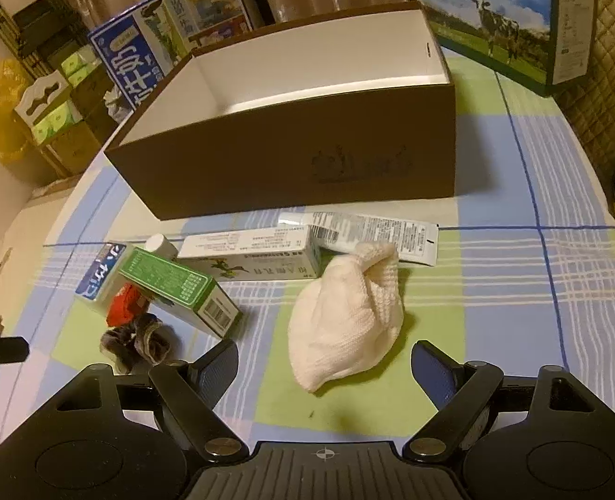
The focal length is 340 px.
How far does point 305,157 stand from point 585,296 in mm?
261

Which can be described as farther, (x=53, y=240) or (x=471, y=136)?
(x=53, y=240)

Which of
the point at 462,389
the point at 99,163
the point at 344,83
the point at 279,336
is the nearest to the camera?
the point at 462,389

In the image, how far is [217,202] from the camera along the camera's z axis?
0.366 meters

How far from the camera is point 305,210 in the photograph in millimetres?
347

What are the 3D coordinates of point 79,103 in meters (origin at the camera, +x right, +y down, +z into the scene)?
(-0.843, -0.542, 1.002)

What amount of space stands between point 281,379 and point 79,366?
24.5 centimetres

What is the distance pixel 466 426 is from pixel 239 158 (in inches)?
11.37

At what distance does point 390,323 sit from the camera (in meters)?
0.228

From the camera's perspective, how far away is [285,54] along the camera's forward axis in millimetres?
446

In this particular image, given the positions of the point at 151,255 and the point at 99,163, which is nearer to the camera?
the point at 151,255

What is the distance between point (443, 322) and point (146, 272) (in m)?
0.248

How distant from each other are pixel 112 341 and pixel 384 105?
29.2 cm

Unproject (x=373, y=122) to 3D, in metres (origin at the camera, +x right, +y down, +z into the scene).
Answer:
(0.050, -0.098, 0.252)

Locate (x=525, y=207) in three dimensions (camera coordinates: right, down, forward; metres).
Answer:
(0.198, -0.040, 0.274)

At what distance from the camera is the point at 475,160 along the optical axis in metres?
0.323

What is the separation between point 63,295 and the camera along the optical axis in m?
0.393

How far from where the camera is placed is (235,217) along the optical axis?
1.216ft

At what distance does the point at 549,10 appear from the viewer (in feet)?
0.836

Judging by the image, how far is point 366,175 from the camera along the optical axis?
302 millimetres

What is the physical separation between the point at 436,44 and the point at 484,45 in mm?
208

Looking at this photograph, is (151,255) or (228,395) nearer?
(228,395)

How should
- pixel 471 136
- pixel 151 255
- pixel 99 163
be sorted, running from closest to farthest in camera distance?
pixel 151 255 → pixel 471 136 → pixel 99 163
